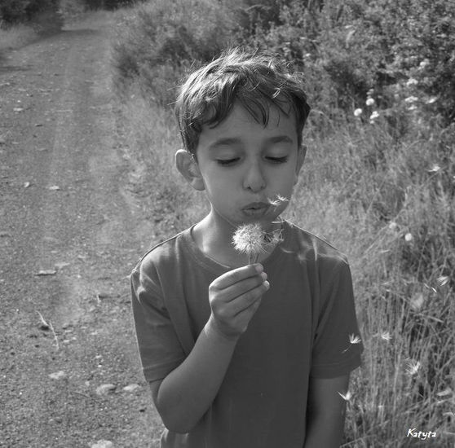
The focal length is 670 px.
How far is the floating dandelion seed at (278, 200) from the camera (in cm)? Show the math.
Endpoints: (269, 203), (288, 198)
Real size ≈ 4.6 cm
Apparent size = √((288 − 269)² + (203 − 198)²) = 20 px
Depth = focal length × real size / apparent size = 670 × 4.6 / 20 = 154.1 cm
